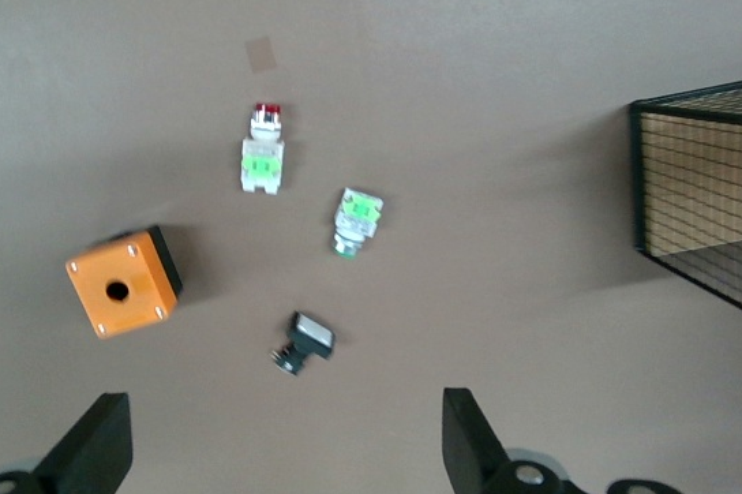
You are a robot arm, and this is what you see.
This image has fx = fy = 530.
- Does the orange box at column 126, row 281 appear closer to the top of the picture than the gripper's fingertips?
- yes
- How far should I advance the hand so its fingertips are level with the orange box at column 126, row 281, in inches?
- 12.3 in
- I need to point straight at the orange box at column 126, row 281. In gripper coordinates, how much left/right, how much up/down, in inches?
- left by 6.7 in; down by 1.5 in
